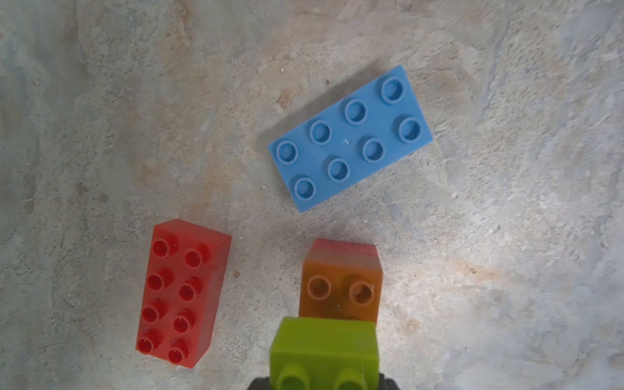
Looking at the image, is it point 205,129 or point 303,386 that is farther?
point 205,129

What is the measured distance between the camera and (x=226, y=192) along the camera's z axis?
15.2 cm

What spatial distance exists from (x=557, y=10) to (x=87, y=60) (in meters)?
0.211

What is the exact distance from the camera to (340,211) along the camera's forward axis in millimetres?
145

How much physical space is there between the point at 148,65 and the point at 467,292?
18.4 cm

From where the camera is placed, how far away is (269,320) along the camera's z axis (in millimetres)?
155

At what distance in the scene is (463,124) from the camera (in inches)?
5.24

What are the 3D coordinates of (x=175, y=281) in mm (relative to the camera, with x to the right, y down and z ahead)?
(-64, 39, 143)

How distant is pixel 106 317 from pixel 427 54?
208 millimetres

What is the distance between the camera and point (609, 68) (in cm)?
12.3

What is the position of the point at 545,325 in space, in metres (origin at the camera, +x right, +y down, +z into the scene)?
(0.114, 0.060, 0.136)

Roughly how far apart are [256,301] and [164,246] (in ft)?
0.168

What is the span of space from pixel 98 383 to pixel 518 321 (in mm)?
234

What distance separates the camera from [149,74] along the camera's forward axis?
151 millimetres

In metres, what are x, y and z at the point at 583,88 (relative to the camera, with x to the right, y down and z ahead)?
(0.115, -0.042, 0.125)

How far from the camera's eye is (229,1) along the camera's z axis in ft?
0.466

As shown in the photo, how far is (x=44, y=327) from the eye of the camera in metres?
0.176

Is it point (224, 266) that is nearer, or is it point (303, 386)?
point (303, 386)

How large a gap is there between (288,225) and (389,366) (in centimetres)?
8.7

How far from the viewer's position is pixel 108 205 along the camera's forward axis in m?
0.162
